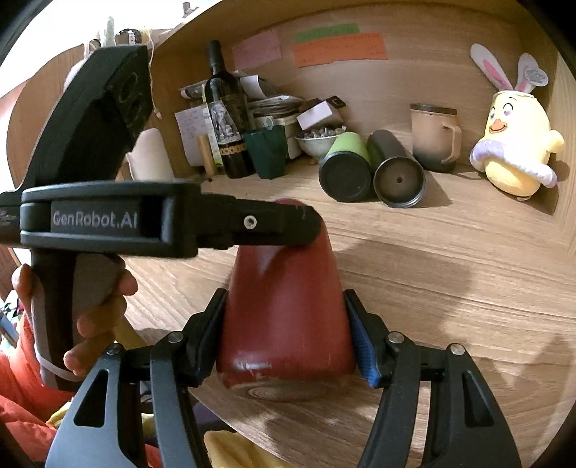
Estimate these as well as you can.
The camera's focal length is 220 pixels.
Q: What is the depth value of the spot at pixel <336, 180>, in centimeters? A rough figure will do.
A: 25 centimeters from the camera.
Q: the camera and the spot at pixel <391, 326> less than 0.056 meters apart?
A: no
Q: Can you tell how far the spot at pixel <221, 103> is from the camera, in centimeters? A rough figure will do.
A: About 34 centimeters from the camera.
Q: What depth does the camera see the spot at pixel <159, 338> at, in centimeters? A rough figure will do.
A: The spot at pixel <159, 338> sits about 14 centimeters away.
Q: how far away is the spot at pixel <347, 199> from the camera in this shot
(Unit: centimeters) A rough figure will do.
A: Around 26 centimeters.
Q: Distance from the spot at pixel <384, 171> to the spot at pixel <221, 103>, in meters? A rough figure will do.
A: Around 0.30 meters, point to point.
